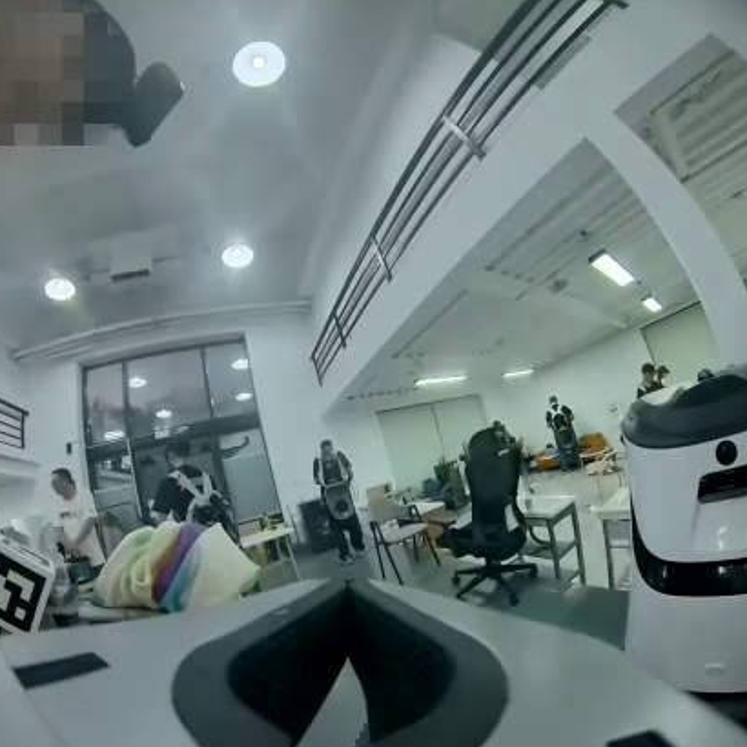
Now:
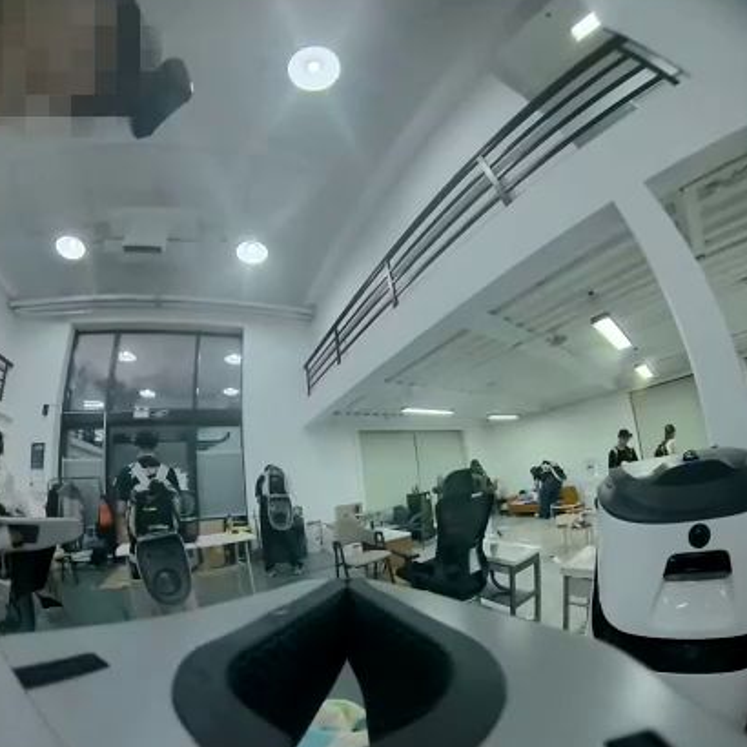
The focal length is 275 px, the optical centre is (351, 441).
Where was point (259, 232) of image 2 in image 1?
[241, 234]
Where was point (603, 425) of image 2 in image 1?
[620, 365]
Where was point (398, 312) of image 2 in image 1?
[393, 286]
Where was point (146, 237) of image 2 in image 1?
[132, 263]
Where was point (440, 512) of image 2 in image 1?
[469, 478]
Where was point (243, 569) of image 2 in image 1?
[287, 563]
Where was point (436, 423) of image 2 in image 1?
[451, 391]
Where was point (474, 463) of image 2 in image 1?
[496, 423]
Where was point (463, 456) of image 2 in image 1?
[484, 419]
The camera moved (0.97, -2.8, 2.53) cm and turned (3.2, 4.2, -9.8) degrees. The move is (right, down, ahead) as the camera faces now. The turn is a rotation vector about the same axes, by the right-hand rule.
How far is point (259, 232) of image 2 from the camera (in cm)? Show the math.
In image 1: (241, 234)
Lens distortion: too large to triangulate
Depth: about 399.1 cm
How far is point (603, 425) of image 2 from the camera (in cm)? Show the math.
In image 1: (620, 365)
Lens distortion: too large to triangulate
Depth: about 483.4 cm
